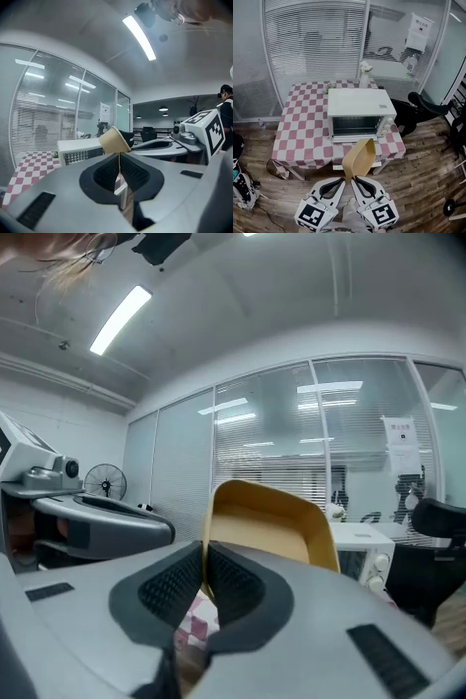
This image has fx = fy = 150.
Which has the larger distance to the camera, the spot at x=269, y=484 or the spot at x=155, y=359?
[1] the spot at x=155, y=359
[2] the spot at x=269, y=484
1
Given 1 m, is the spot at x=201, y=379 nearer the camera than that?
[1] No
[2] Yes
1
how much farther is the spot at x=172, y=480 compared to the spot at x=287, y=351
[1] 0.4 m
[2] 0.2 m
1
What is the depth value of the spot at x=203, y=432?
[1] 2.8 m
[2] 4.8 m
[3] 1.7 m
3
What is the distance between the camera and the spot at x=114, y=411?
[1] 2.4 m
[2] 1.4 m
1
